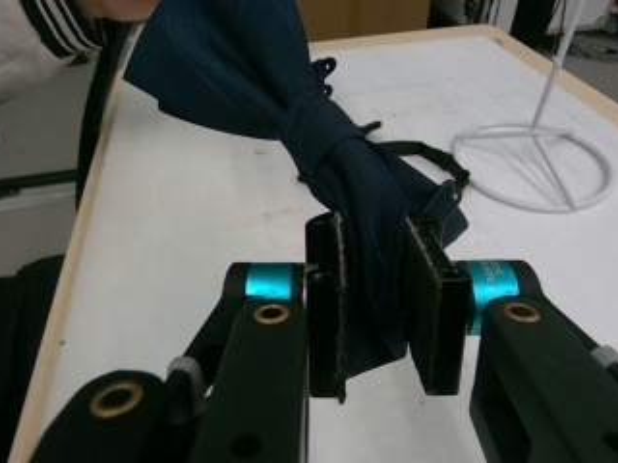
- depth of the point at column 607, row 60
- ~81.0 inches
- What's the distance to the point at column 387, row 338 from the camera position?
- ~3.9 inches
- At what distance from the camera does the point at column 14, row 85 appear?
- ~15.0 inches
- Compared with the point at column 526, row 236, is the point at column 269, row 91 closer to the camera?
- yes
